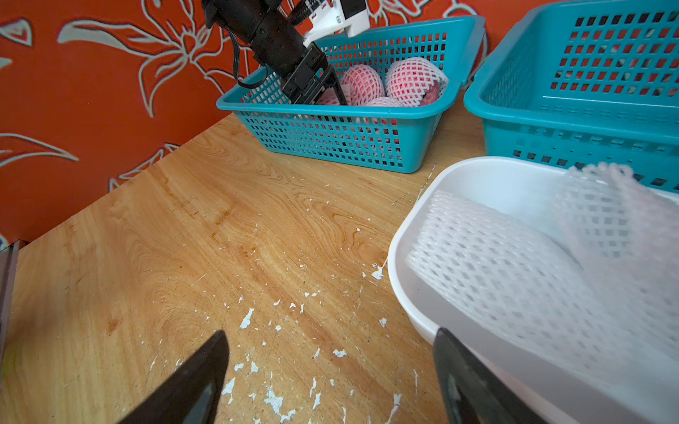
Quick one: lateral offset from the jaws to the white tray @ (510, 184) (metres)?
right 0.160
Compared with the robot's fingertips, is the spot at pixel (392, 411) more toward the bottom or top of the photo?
bottom
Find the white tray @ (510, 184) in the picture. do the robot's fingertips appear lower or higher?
lower
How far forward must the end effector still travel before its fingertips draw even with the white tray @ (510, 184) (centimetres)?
14.0
